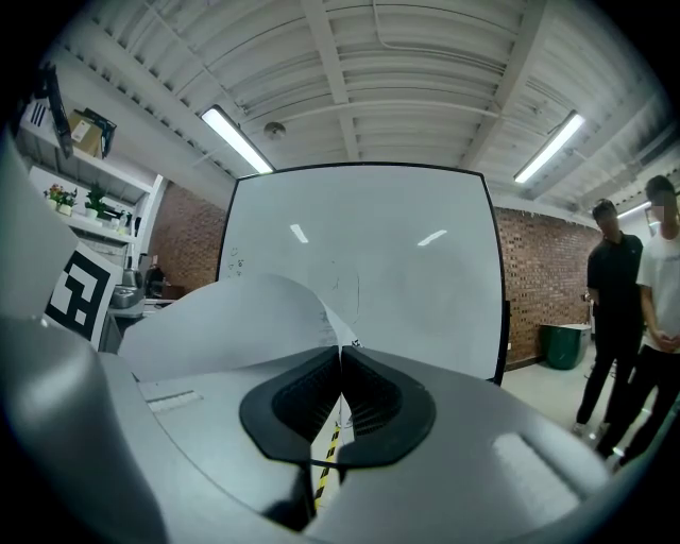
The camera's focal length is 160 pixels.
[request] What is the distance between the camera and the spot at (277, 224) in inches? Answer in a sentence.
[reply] The camera's distance to the spot at (277, 224) comes out to 23.5 inches.
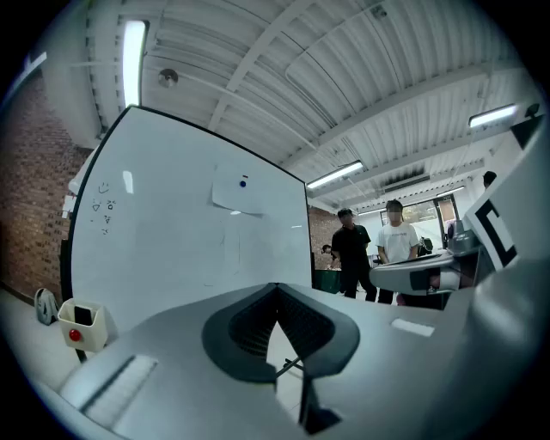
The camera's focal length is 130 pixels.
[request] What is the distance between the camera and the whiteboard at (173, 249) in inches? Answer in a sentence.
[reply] The camera's distance to the whiteboard at (173, 249) comes out to 13.4 inches.
